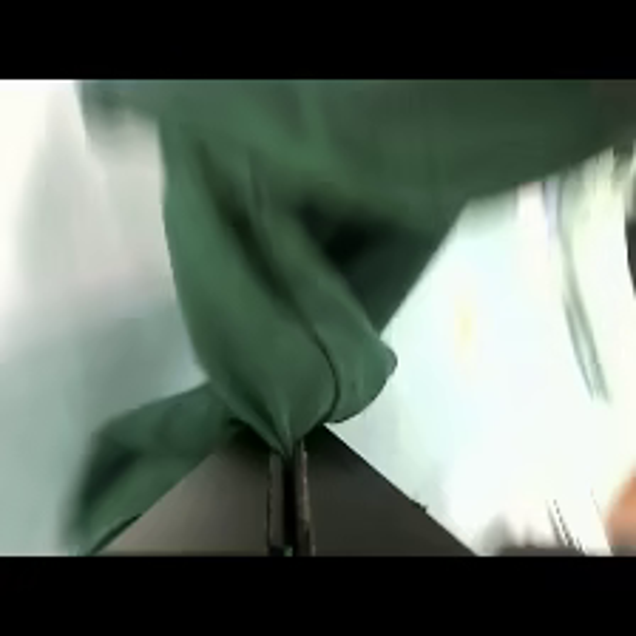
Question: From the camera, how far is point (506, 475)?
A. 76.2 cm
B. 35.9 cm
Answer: A.

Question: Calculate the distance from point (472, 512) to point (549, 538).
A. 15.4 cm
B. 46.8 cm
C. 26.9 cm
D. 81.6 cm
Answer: A.

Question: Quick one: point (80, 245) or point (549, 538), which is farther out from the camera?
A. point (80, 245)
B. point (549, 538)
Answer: B.

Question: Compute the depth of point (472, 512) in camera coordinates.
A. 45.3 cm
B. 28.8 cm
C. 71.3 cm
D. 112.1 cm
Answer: C.

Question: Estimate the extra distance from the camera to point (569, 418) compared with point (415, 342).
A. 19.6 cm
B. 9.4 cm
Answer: A.

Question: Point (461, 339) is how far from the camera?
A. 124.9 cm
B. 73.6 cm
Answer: B.

